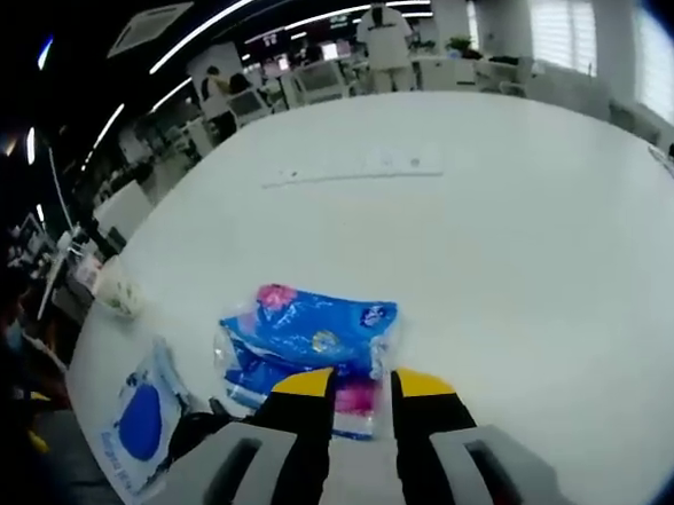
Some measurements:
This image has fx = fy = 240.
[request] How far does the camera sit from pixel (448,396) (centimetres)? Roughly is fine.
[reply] About 7 centimetres.
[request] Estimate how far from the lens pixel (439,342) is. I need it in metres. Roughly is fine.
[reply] About 0.16 metres.
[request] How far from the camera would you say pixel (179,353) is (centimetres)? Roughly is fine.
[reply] About 21 centimetres.
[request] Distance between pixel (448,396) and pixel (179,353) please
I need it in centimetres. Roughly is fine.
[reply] About 27 centimetres.
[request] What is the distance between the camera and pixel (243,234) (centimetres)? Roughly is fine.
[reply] About 32 centimetres.
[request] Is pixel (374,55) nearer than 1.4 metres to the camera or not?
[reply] Nope.
